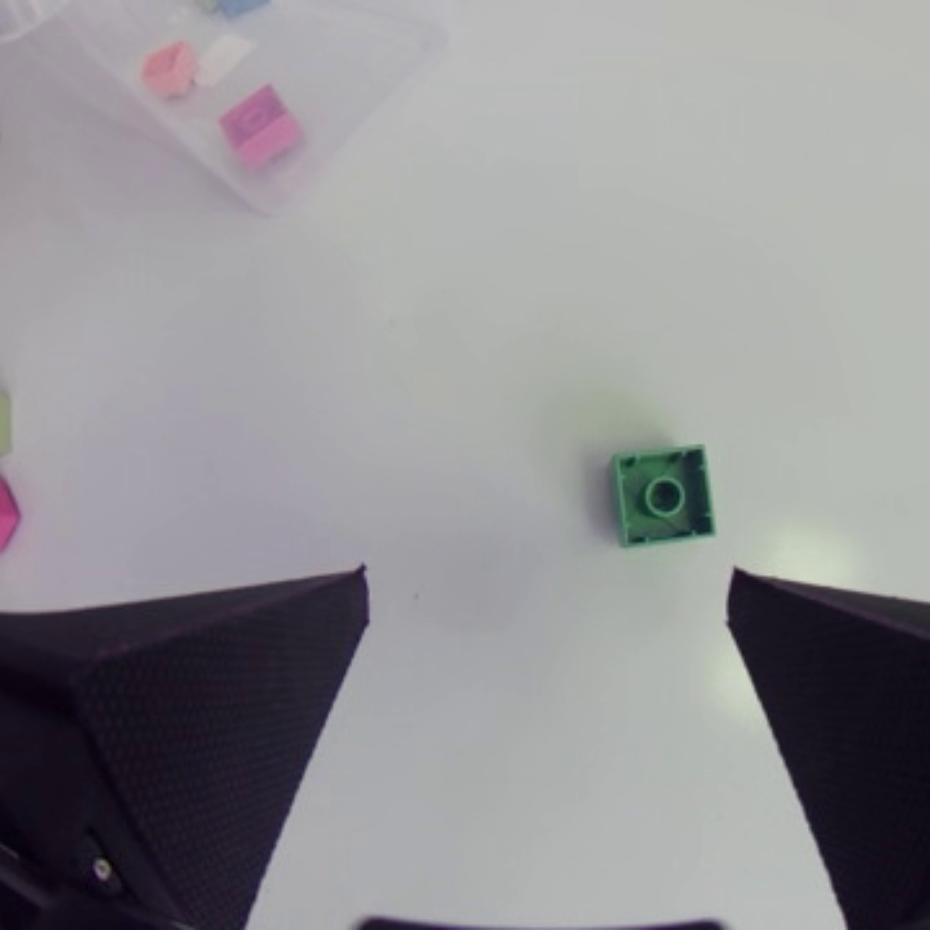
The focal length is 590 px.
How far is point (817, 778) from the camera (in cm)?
6.9
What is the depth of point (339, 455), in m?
0.219
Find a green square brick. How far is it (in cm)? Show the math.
Pixel: (662, 476)
Edges: (658, 451), (669, 541)
Span in pixels = √((669 − 658)² + (541 − 451)²) = 91 px
True span ≈ 3.2 cm
Distance from the camera = focal length × true span / span in pixels = 590 × 3.2 / 91 = 20.7 cm
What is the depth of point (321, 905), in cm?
18.3
